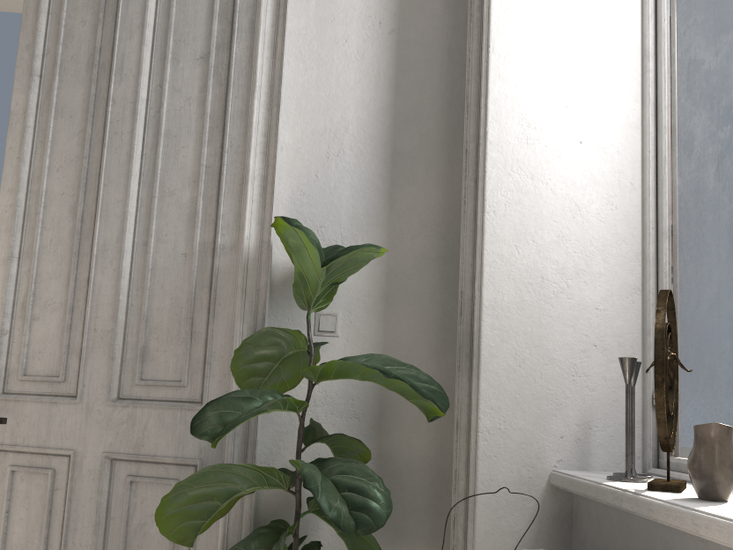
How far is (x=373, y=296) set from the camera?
8.27 feet

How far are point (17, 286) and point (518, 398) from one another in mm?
1858

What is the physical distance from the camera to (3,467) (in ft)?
9.00

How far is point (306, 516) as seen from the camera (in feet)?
7.86

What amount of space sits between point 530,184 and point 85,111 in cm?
168

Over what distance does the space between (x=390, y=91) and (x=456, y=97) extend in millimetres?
224

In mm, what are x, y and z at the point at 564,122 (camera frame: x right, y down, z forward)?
(574, -441, 2262)

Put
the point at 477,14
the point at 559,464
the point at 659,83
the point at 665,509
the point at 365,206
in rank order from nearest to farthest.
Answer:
the point at 665,509, the point at 559,464, the point at 659,83, the point at 477,14, the point at 365,206

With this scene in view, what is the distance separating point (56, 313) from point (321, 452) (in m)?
1.09

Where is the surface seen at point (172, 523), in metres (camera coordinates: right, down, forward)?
(-0.54, 0.69, 2.18)

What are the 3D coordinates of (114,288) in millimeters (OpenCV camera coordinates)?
(-856, 47, 2687)

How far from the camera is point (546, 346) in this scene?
7.05 ft

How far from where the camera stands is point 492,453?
6.86 ft

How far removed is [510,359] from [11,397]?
5.76 feet

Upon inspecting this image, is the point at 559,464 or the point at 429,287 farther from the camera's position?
the point at 429,287

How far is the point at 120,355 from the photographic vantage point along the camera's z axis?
2647mm

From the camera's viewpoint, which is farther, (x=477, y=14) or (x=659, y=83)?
(x=477, y=14)

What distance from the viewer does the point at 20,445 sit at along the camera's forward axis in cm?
271

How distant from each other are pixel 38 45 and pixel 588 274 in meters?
2.22

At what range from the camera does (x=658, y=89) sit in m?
2.24

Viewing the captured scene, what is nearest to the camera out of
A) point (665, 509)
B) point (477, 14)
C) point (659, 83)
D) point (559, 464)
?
point (665, 509)

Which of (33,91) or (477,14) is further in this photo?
(33,91)

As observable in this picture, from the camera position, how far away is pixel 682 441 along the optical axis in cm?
198
